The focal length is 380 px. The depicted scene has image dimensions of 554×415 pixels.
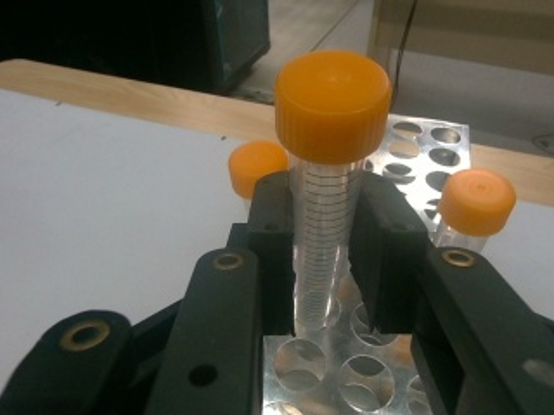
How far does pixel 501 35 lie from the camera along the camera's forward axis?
115.5cm

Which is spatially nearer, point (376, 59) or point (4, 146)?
point (4, 146)

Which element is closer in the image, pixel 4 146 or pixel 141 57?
pixel 4 146

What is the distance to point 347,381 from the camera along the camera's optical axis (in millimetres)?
128

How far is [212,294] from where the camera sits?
64 millimetres

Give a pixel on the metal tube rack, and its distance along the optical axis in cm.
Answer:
(425, 144), 22.6 cm

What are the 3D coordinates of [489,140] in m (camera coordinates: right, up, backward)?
(0.872, 0.274, -1.500)

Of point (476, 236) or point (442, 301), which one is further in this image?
point (476, 236)

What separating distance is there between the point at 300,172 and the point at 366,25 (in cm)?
276.2

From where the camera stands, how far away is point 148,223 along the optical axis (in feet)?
0.940

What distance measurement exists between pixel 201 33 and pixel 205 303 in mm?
1512

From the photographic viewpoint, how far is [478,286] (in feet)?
0.208

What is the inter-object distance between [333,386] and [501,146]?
5.385ft

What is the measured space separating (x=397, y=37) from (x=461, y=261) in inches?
56.05

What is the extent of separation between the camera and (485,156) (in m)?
0.364

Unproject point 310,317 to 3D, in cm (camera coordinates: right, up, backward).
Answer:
(1.2, -3.7, -12.8)

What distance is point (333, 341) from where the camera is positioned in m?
0.138

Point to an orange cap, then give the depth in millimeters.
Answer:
(333,109), 55 millimeters

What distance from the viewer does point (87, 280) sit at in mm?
252
